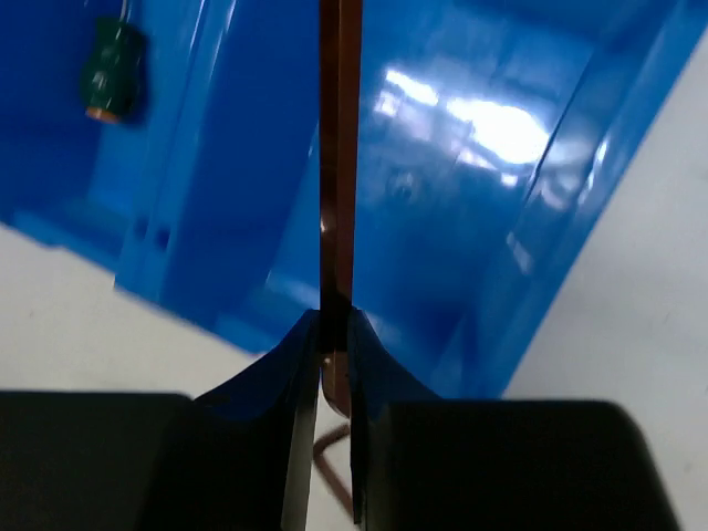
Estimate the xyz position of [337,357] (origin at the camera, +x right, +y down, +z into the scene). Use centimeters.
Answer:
(-0.5, 2.7, 13.6)

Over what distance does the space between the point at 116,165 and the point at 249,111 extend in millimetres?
169

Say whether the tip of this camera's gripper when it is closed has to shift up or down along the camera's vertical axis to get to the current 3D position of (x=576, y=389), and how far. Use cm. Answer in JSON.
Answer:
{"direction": "down", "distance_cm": 5.2}

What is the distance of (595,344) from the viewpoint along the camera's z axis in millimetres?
244

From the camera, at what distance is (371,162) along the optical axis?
0.26 meters

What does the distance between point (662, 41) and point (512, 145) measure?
105 mm

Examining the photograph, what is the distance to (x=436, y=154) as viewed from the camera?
9.62 inches

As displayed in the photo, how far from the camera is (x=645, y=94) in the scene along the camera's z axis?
0.13 m

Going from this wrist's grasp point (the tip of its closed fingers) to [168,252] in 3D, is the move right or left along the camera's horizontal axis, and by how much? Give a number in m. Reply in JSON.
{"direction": "left", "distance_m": 0.071}

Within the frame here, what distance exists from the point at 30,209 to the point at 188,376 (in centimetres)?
15.4

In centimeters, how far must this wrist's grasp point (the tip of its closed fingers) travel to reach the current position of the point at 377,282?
12.1

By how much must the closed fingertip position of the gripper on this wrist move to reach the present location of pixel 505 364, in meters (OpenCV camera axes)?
(0.062, 0.017, 0.010)

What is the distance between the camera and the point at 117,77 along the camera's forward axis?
0.26m

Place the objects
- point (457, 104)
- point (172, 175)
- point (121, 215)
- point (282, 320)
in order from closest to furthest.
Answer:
1. point (172, 175)
2. point (457, 104)
3. point (282, 320)
4. point (121, 215)

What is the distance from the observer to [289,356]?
10.1 cm

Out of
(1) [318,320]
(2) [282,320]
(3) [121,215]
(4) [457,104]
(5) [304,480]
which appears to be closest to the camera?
(5) [304,480]

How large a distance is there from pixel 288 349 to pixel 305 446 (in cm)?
2.6

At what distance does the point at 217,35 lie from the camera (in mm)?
155

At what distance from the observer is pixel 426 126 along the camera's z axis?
9.56 inches

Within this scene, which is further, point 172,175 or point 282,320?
point 282,320

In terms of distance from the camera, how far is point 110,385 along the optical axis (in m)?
0.35

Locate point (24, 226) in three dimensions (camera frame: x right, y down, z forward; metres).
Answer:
(-0.207, -0.029, 0.269)

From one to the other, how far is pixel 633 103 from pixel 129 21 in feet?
0.96

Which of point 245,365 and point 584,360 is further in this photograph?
point 245,365

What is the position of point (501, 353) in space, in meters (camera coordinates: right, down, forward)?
(0.054, 0.030, 0.158)

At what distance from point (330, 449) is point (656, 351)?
0.696 feet

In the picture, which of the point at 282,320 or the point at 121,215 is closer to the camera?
the point at 282,320
